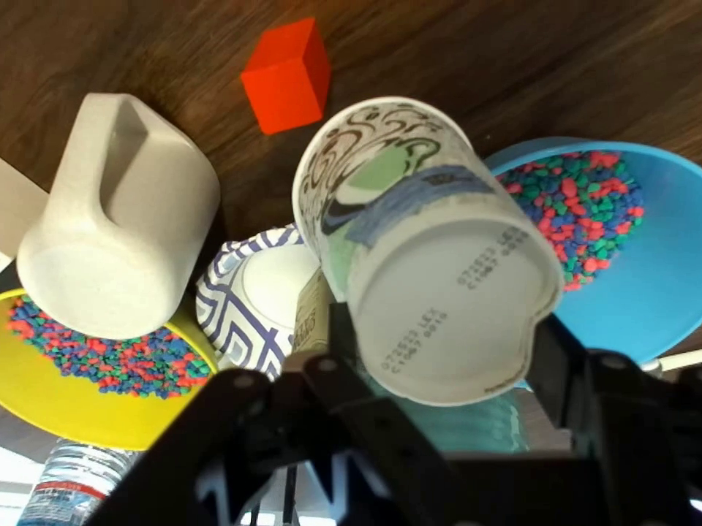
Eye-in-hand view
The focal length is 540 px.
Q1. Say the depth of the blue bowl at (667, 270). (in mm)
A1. approximately 320 mm

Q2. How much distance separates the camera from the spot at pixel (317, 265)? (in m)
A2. approximately 0.378 m

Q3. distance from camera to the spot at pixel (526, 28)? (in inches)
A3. approximately 10.7 in

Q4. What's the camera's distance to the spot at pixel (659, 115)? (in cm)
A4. approximately 30.0 cm

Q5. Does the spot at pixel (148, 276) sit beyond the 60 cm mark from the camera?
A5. no

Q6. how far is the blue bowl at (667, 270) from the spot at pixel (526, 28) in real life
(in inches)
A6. approximately 6.5 in

